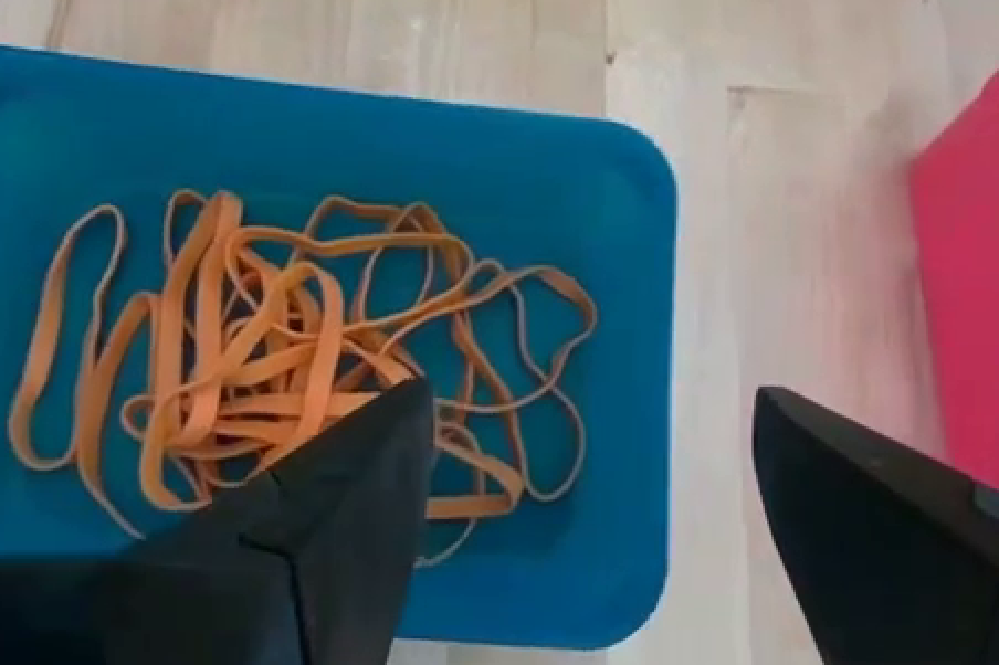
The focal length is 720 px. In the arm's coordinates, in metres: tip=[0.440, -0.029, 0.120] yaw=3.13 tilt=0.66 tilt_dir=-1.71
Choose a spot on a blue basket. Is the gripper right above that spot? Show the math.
Blue basket: pixel (36, 133)
Spot straight below the gripper: (532, 460)
Gap right in the image ≈ -0.137 m
Gap up in the image ≈ 0.080 m
Image right, in the arm's axes = (cos(yaw), sin(yaw)) = (cos(3.13), sin(3.13)) = (-1.000, 0.012)
Image up, in the arm's axes = (-sin(yaw), cos(yaw)) = (-0.012, -1.000)
Move = gap right * image right + gap up * image up = -0.137 * (-1.000, 0.012) + 0.080 * (-0.012, -1.000) = (0.136, -0.082) m
New position = tip + move = (0.440, -0.029) + (0.136, -0.082) = (0.576, -0.111) m
Distance to move = sqrt(0.136^2 + (-0.082)^2) = 0.159 m
Lined up (within 0.02 m)? 0.159 >= 0.02, so no
